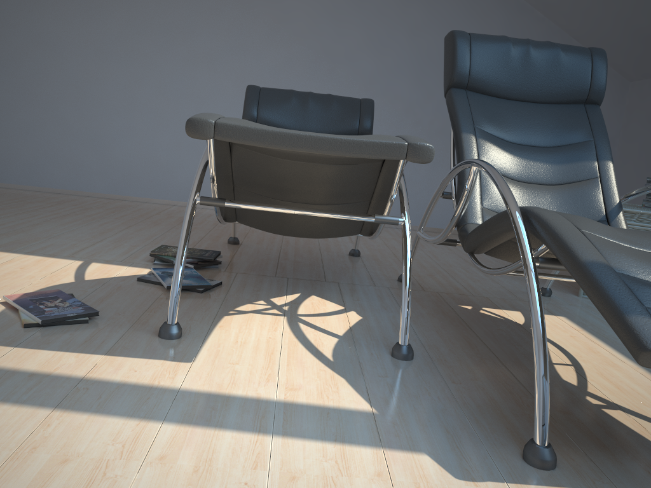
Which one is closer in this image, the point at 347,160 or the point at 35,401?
the point at 35,401

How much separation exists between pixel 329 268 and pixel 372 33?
8.53ft

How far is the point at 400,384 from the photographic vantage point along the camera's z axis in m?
1.64

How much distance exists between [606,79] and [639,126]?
2612 millimetres

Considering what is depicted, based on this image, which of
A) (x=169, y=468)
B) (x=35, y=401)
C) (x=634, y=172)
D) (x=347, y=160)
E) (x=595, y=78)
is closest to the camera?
(x=169, y=468)

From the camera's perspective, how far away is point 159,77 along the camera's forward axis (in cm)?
479

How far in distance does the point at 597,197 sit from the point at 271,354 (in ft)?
4.93

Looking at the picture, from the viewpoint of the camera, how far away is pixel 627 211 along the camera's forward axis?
2943mm

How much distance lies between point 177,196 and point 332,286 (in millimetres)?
2713

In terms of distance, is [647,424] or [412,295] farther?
[412,295]

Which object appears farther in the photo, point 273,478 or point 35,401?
point 35,401

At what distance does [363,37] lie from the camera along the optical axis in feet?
15.8

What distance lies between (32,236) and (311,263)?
1541 mm

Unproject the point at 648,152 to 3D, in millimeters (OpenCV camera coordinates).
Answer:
(2638, -750, 4600)

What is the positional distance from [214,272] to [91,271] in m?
0.55

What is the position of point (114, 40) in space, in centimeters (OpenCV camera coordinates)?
(-177, -171, 473)

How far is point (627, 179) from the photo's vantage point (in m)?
4.86

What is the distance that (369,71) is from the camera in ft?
15.9

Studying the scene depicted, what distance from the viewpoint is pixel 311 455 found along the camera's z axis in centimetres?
121

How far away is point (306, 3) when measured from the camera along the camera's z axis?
474 cm

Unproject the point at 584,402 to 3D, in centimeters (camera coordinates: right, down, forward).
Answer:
(76, 47, 166)

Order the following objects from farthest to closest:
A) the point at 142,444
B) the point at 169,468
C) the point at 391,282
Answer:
the point at 391,282 → the point at 142,444 → the point at 169,468

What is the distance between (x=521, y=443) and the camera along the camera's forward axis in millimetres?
1365
